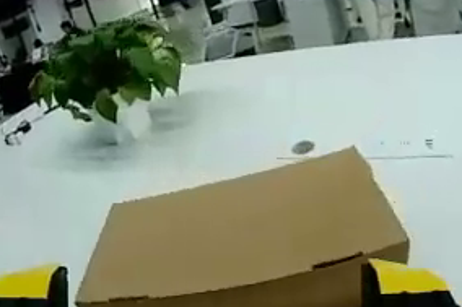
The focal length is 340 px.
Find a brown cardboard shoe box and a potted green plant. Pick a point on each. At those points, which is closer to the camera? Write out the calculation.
Brown cardboard shoe box: at (252, 254), depth ≈ 26.7 cm
Potted green plant: at (101, 75), depth ≈ 70.7 cm
Depths: 26.7 < 70.7
Closer to the camera: brown cardboard shoe box
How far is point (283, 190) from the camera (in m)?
0.33
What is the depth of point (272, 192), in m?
0.34
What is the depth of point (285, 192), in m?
0.33
